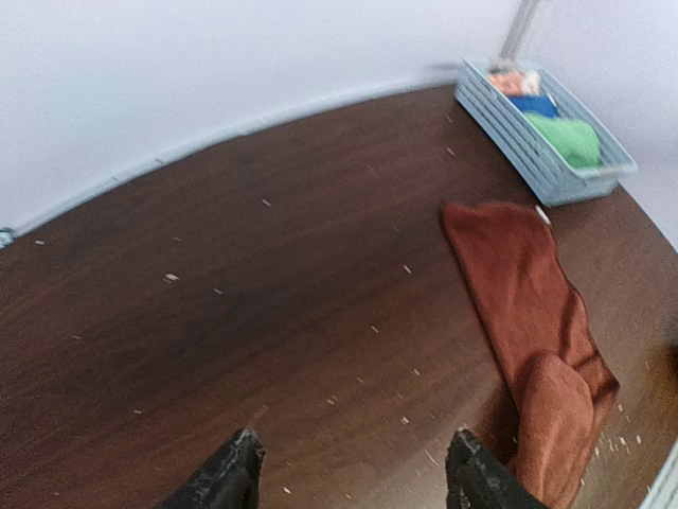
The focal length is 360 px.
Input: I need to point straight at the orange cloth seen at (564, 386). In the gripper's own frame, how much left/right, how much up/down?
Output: right by 21.0 cm; down by 14.3 cm
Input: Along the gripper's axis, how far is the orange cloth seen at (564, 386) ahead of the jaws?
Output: 15.8 cm
